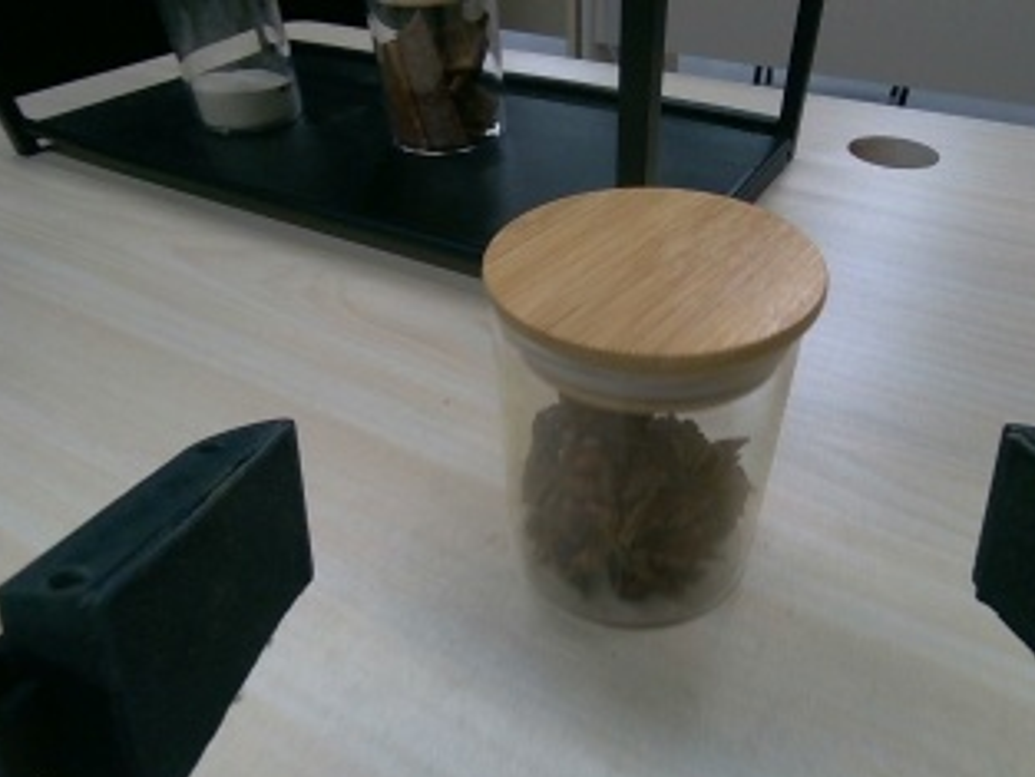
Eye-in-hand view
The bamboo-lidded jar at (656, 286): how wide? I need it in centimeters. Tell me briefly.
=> The true width of the bamboo-lidded jar at (656, 286) is 5.6 centimeters.
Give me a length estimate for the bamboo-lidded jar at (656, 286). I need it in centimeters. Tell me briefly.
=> The overall length of the bamboo-lidded jar at (656, 286) works out to 10.1 centimeters.
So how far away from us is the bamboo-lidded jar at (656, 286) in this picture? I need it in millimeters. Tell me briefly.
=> From the viewpoint of this photo, the bamboo-lidded jar at (656, 286) is 135 millimeters away.
